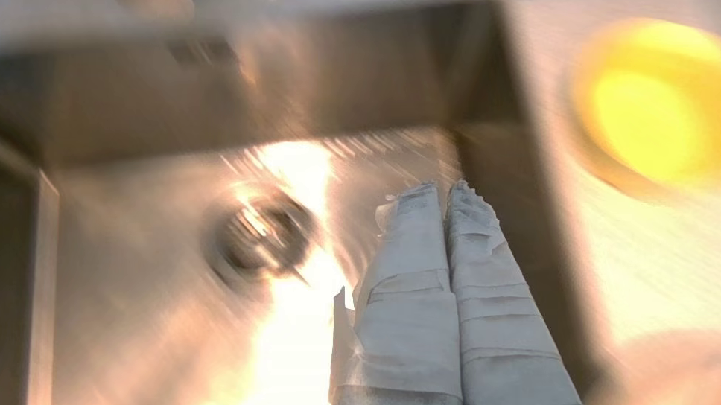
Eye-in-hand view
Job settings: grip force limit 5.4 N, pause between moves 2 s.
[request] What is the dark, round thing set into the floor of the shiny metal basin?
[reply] It looks like the sink's drain.
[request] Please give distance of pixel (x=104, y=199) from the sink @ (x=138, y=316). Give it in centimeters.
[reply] Looks like 14.6 centimeters.
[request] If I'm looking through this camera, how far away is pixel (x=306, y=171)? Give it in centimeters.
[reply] Its depth is about 60.3 centimeters.
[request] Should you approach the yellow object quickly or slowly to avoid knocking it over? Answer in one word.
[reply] Slowly
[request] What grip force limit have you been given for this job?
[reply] 5.4 N
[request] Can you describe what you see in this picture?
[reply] My two wrapped, pale gripper fingers reach over a shiny metal sink with a round drain, and a blurry yellow round object sits on the surface to the right.
